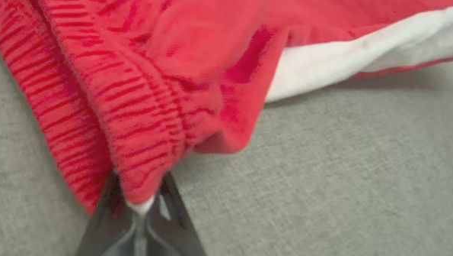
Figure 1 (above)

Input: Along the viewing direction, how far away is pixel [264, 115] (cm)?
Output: 15.5cm.
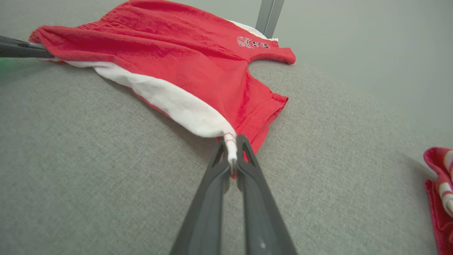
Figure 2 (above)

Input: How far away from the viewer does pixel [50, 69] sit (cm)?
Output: 20.6cm.
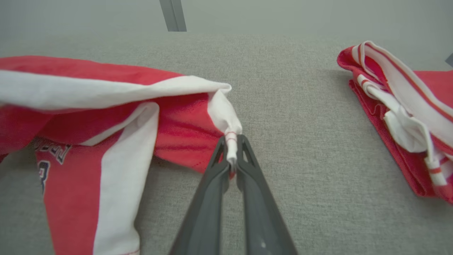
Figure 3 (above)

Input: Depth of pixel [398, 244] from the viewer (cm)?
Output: 11.3cm.
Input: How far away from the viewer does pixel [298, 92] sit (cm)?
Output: 20.3cm.
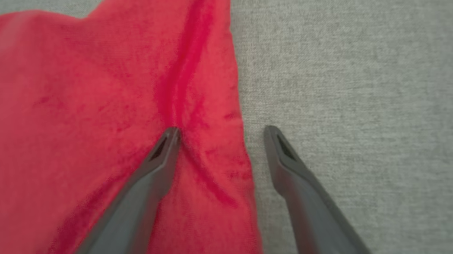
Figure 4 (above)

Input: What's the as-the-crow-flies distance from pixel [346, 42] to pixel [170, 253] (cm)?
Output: 12.7cm.
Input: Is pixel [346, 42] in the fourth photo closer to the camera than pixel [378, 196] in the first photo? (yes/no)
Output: Yes.
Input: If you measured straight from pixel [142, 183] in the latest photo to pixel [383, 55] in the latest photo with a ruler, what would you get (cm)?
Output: 12.3cm.
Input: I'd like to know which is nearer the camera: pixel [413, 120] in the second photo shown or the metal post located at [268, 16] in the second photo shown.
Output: Pixel [413, 120] in the second photo shown.
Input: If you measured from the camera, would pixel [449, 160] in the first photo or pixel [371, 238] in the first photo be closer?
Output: Pixel [371, 238] in the first photo.
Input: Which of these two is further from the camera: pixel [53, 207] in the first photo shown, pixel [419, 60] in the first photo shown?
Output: Pixel [419, 60] in the first photo shown.
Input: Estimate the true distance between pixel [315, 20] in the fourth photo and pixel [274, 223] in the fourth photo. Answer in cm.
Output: 10.3cm.
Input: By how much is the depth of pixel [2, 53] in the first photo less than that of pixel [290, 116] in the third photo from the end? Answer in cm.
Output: 10.4cm.
